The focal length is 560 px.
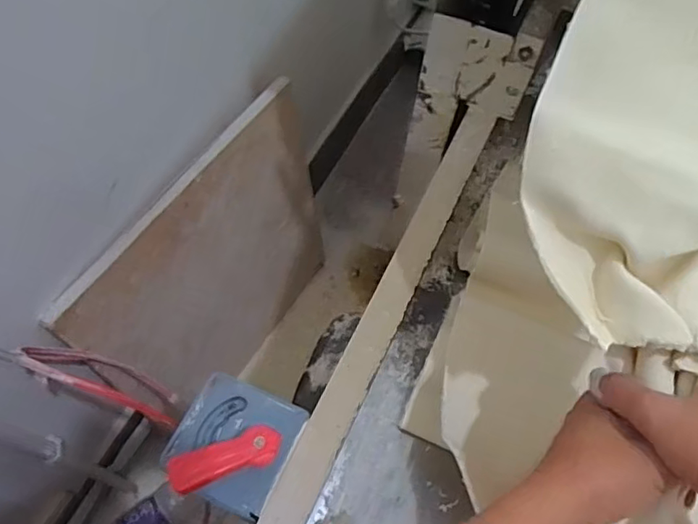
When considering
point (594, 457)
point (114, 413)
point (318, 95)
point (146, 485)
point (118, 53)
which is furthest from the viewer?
point (318, 95)

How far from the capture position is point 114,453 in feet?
2.970

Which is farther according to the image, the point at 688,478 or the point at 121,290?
the point at 121,290

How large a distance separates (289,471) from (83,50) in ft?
1.387

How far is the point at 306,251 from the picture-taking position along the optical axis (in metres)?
1.114

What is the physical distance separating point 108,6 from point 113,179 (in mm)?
187

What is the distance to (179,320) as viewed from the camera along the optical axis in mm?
834

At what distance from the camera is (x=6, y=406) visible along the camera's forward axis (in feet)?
2.153

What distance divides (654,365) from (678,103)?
155 millimetres

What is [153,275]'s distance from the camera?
2.447ft

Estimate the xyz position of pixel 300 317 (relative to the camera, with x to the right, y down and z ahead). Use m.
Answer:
(-0.103, 0.116, 1.172)

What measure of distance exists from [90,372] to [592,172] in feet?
2.102

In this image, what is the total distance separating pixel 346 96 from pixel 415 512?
1.071 m

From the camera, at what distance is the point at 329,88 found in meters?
1.330

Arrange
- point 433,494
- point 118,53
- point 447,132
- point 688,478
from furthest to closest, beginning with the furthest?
point 447,132 > point 118,53 > point 433,494 > point 688,478

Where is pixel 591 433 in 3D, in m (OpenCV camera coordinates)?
(0.145, 0.102, 0.333)

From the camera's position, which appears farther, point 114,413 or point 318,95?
point 318,95

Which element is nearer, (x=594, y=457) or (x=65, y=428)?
(x=594, y=457)

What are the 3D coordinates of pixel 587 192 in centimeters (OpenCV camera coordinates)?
(14.4, -4.2, 33.8)

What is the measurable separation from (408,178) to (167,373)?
46.5 centimetres

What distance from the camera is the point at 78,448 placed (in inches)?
31.82

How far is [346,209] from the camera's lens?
1.347 m

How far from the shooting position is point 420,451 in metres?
0.515
